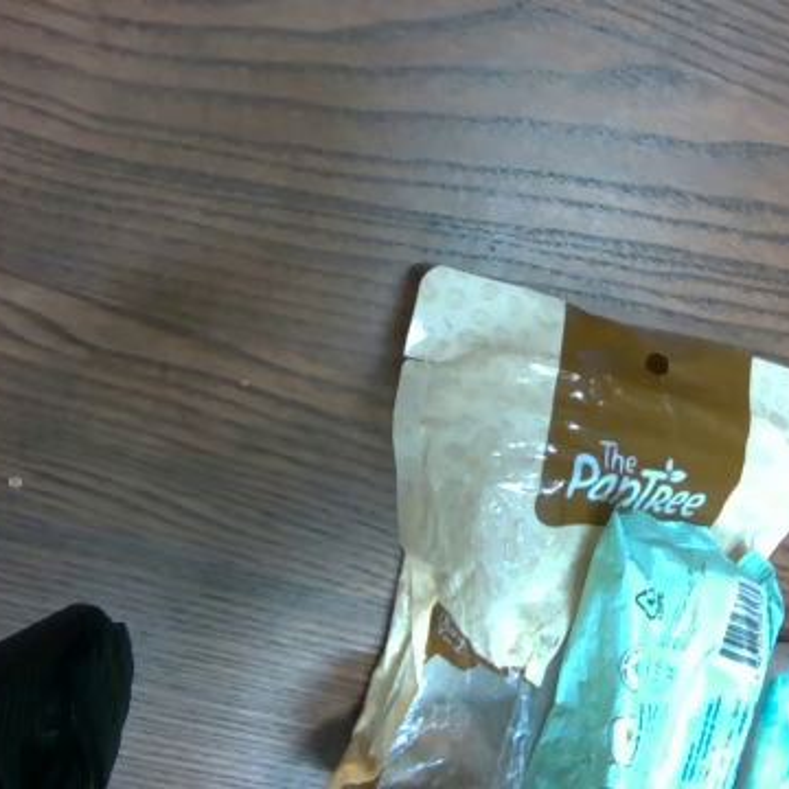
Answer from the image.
<question>Would the tan pouch have to shift to the right or to the left to be centred horizontally in the shot?</question>
<answer>Left</answer>
<question>Looking at this photo, which direction (right or left) should the gripper shift to avoid the small teal pack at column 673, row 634?</question>
<answer>Left</answer>
<question>With respect to the small teal pack, does the tan pouch appear down or up in the frame?</question>
<answer>Up</answer>
